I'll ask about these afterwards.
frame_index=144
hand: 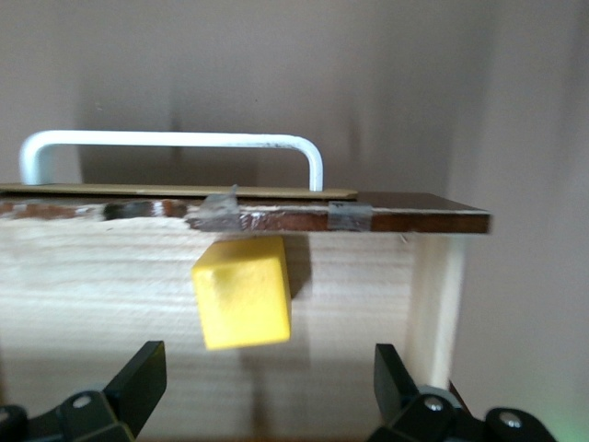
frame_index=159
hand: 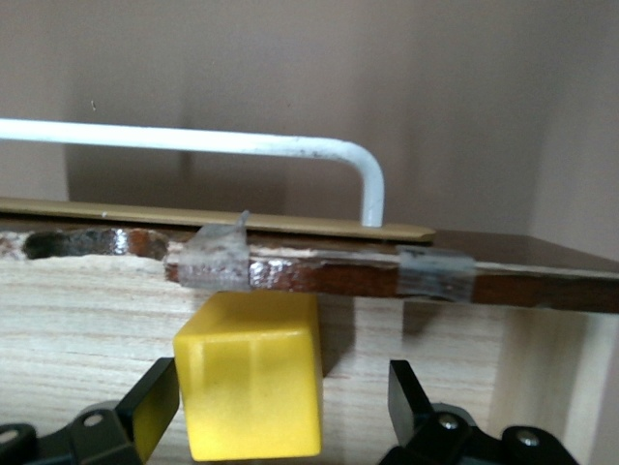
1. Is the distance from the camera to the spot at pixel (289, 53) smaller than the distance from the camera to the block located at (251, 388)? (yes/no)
no
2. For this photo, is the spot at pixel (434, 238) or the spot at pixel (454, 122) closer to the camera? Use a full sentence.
Between the spot at pixel (434, 238) and the spot at pixel (454, 122), the lens is nearest to the spot at pixel (434, 238).
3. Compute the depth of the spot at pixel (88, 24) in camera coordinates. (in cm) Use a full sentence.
Looking through the camera, the spot at pixel (88, 24) is about 27.2 cm away.
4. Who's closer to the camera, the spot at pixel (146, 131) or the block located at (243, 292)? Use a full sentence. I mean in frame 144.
Weighing the spot at pixel (146, 131) against the block located at (243, 292) for camera distance, the nearer is the block located at (243, 292).
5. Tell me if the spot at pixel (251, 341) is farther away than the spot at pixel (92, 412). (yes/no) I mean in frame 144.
yes
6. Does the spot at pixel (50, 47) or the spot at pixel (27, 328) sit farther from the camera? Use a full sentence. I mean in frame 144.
Seen from the camera, of the spot at pixel (50, 47) and the spot at pixel (27, 328) the further one is the spot at pixel (50, 47).
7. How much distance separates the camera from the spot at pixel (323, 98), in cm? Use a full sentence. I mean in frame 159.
Measured from the camera, the spot at pixel (323, 98) is 27.3 cm away.
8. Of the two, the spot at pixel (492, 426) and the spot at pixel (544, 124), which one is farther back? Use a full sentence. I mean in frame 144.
Comparing the spot at pixel (492, 426) with the spot at pixel (544, 124), the object at greater depth is the spot at pixel (544, 124).
